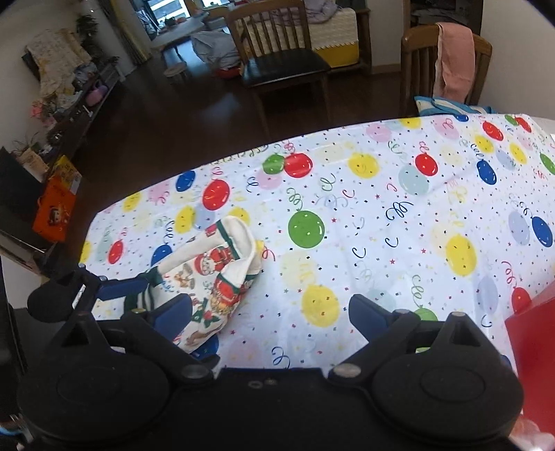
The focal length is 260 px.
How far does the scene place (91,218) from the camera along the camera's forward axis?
1608mm

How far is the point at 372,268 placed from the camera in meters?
0.273

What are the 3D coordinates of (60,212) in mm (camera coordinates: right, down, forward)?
(-1770, -199, 1616)

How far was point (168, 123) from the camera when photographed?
1.897 m

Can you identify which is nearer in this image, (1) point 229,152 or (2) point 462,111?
(2) point 462,111

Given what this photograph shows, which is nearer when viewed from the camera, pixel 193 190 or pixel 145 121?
pixel 193 190

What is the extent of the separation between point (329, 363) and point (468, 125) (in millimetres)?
446

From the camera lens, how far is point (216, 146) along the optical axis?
5.167ft

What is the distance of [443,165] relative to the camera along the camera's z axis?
1.014 ft

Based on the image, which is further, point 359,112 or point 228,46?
point 228,46

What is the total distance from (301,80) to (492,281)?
1.200 meters

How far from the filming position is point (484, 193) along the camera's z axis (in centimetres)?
27.3

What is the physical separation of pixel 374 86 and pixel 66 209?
2640mm

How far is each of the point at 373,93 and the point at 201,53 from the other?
1.467m

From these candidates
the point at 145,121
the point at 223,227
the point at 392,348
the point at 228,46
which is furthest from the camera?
the point at 145,121

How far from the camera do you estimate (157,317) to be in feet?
0.318

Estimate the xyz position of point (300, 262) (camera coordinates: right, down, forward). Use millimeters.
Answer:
(32, 30, 296)

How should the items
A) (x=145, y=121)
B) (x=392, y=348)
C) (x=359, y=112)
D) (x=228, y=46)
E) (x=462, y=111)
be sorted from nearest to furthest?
(x=392, y=348)
(x=462, y=111)
(x=359, y=112)
(x=228, y=46)
(x=145, y=121)

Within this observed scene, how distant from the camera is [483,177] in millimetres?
282

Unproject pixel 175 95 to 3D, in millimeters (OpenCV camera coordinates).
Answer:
(-957, -1379, 2144)

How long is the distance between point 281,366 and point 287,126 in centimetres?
145.5

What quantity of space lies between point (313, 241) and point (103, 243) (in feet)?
1.195

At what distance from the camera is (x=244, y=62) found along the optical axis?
50.17 inches
